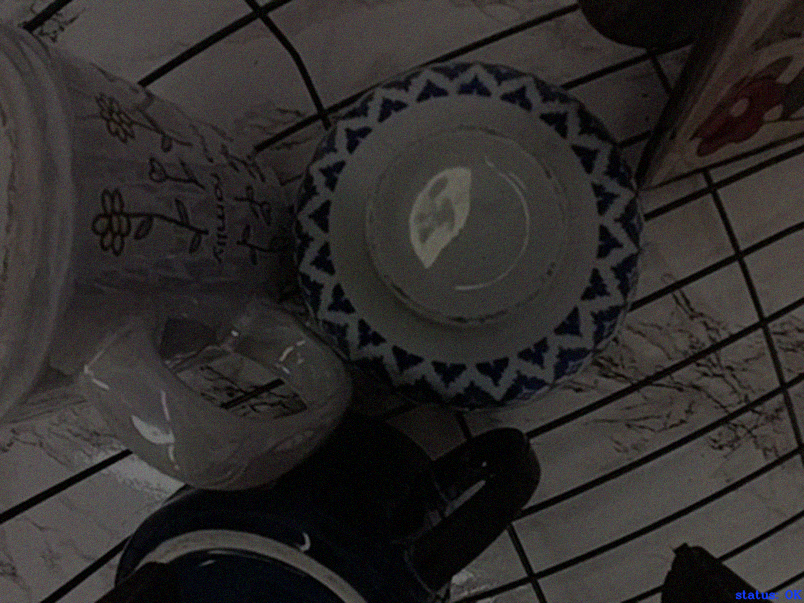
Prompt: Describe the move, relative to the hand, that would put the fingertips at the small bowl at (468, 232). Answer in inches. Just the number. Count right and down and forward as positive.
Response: 0.5, -1.8, 2.6

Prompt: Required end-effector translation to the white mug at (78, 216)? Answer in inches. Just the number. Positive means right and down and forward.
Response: -2.2, -2.6, 0.8

